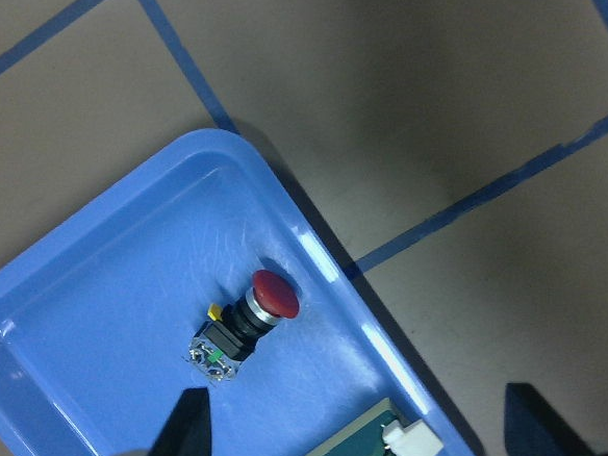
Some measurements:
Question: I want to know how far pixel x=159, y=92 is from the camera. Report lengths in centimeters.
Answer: It's roughly 31.7 cm from the lens.

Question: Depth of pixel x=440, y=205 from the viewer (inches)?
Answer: Its depth is about 12.4 in.

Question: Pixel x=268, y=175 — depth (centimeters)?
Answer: 29.1 cm.

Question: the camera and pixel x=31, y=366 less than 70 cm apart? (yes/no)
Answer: yes

